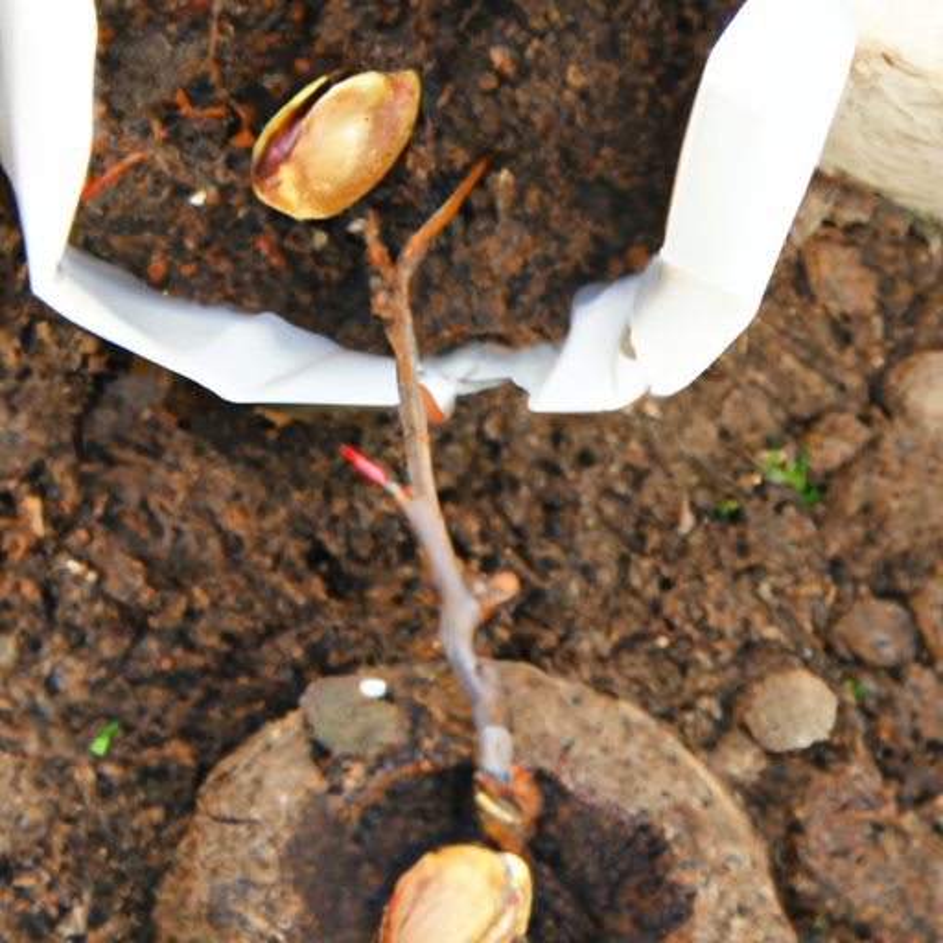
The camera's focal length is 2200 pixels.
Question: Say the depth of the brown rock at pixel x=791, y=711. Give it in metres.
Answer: 0.255 m

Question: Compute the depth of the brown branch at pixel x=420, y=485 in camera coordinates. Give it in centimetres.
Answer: 23.1 cm

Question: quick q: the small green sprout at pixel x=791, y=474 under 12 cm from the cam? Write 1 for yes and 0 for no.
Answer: 0

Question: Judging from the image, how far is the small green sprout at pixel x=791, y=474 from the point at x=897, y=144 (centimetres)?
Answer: 4.2 cm

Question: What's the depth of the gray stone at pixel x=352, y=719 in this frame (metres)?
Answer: 0.244 m

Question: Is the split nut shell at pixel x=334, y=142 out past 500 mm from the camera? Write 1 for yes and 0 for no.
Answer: 0

